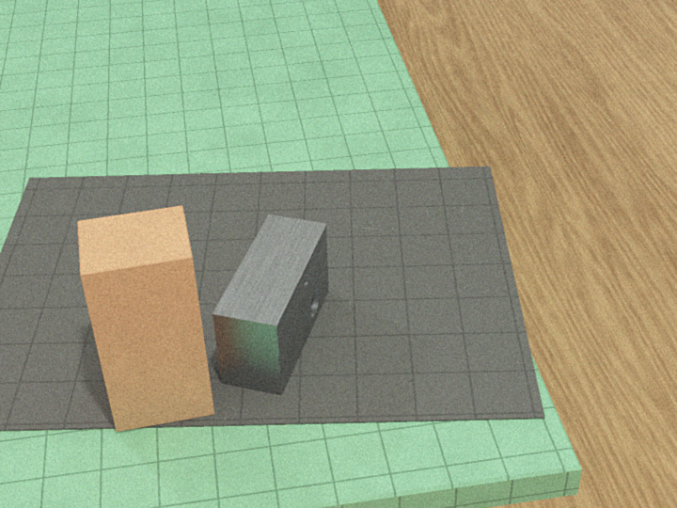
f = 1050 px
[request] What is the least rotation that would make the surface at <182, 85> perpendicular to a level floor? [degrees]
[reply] 90°.
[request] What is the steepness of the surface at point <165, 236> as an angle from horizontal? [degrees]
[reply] 0°.
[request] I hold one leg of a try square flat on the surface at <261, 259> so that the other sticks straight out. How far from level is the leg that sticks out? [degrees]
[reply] 90°.
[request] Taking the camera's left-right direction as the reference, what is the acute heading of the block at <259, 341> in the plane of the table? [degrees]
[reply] 74°.
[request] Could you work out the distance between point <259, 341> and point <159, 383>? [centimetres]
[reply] 6.9cm.
